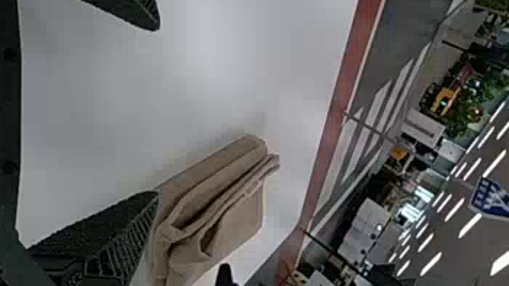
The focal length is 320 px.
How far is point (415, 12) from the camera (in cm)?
392.4
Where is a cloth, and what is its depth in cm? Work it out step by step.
Pixel: (211, 209)
Opposite edges: (147, 257), (276, 156)
Size in pixels = √((276 - 147)² + (257 - 156)²) = 164 px
True size ≈ 19.7 cm
Distance from the camera = focal length · true size / size in pixels = 320 · 19.7 / 164 = 38.4 cm
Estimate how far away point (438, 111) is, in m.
7.78
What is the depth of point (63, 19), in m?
0.18
